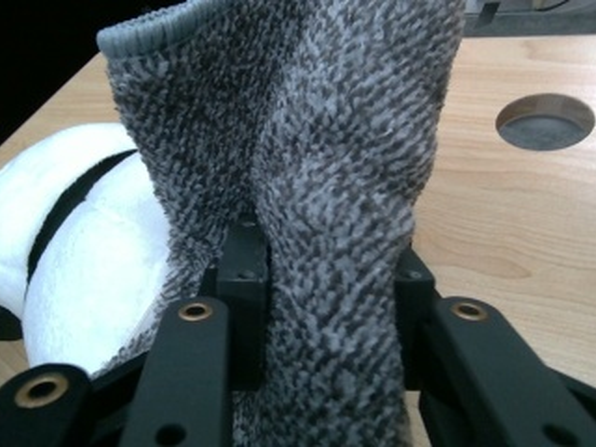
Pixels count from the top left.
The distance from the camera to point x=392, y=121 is 2.9 in.
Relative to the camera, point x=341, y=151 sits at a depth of 2.9 in.
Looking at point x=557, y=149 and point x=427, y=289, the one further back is point x=557, y=149.
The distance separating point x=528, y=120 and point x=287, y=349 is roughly 10.5 in.
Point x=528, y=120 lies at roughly 10.7 in from the camera.
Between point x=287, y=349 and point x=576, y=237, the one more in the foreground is point x=287, y=349.
